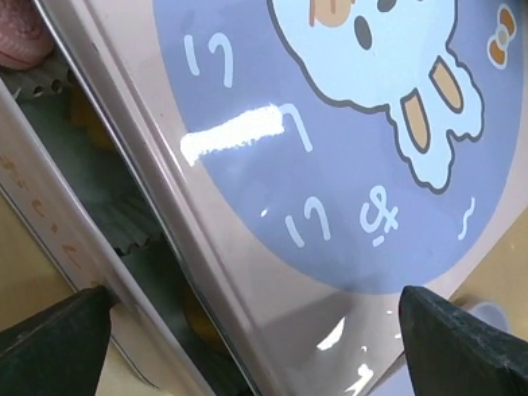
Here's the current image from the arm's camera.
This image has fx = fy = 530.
To grasp the tin at pixel (43, 194), the jaws have to slide left.
Along where the gripper points, the separation between its tips and the tin at pixel (43, 194) is 0.8 centimetres.
